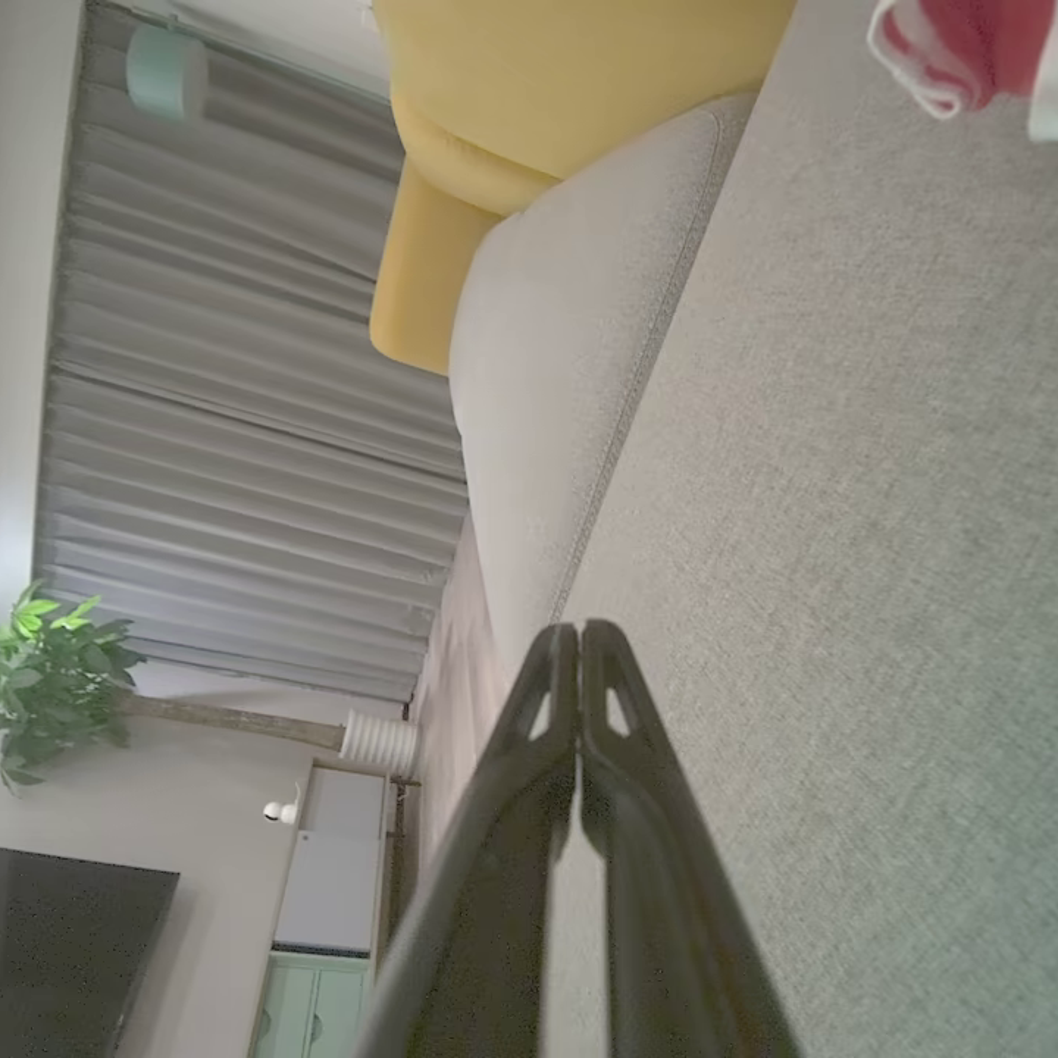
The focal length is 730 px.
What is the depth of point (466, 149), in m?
1.566
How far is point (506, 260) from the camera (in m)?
1.477
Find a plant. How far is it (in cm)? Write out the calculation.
Pixel: (46, 685)
Opposite edges: (16, 604), (75, 745)
Span in the image = √((75 − 16)² + (745 − 604)²) = 153 px
True span ≈ 67.9 cm
Depth = focal length × true span ÷ span in the image = 730 × 67.9 ÷ 153 = 324.0 cm
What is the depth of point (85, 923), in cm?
245.9
